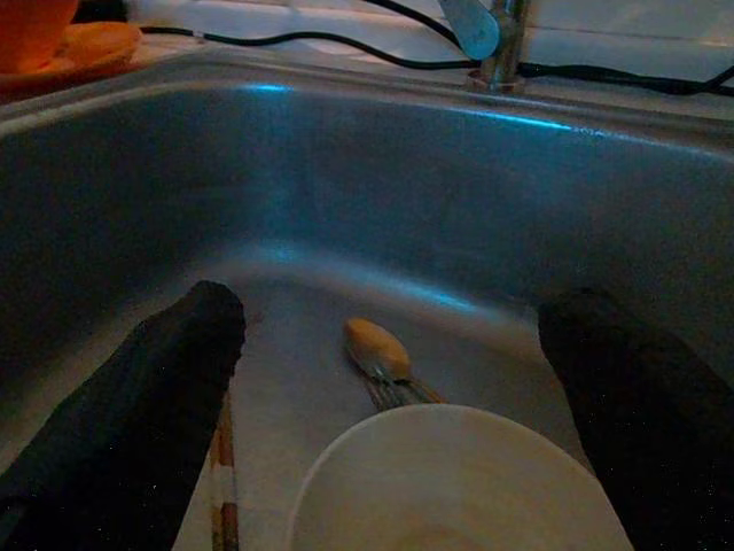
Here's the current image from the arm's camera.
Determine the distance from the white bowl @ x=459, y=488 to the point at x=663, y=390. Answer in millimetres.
233
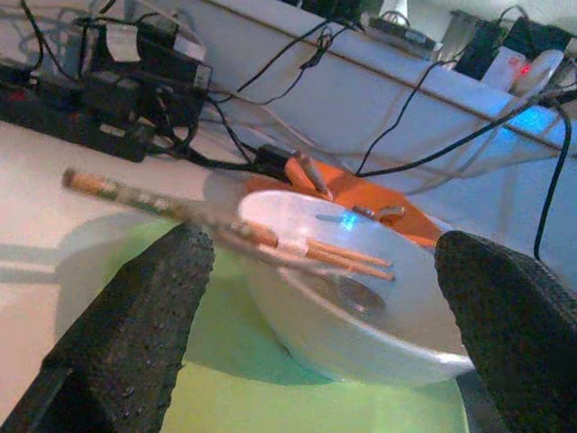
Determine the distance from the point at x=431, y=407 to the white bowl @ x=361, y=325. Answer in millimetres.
131
